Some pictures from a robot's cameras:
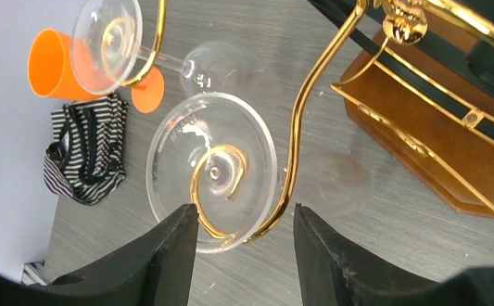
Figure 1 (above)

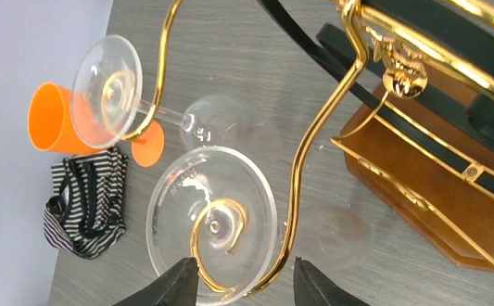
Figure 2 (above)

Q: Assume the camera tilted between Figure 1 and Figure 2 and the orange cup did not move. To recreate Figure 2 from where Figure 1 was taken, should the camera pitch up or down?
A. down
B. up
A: B
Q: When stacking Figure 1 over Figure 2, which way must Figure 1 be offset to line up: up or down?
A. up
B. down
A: B
